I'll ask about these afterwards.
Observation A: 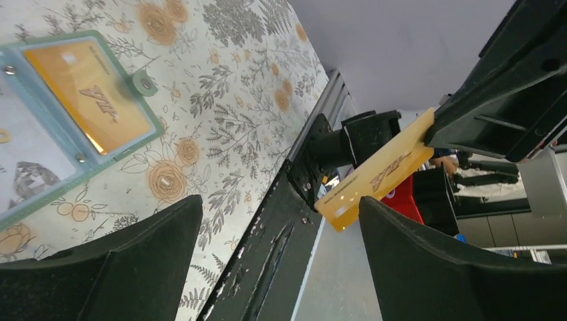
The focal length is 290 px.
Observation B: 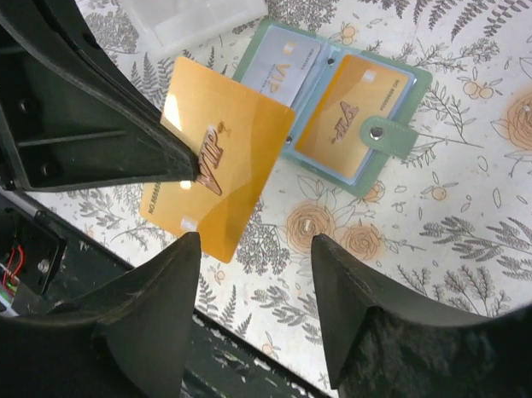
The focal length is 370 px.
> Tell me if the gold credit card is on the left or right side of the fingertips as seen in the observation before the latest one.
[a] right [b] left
b
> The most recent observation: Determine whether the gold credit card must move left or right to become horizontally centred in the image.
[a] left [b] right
a
